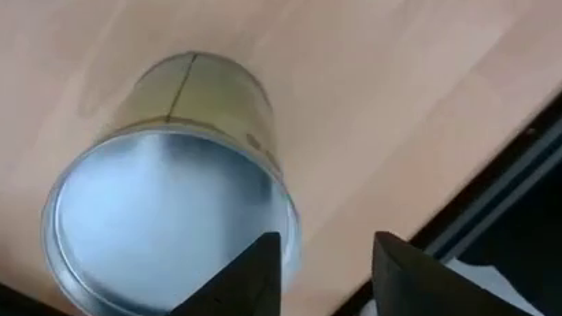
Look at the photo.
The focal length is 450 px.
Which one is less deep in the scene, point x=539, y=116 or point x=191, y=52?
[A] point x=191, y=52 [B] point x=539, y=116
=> [A] point x=191, y=52
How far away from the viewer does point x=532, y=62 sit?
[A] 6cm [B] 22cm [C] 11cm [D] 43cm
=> [B] 22cm
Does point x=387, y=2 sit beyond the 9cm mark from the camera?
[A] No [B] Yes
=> [B] Yes
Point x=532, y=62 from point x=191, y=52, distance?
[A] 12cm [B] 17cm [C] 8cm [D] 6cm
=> [B] 17cm
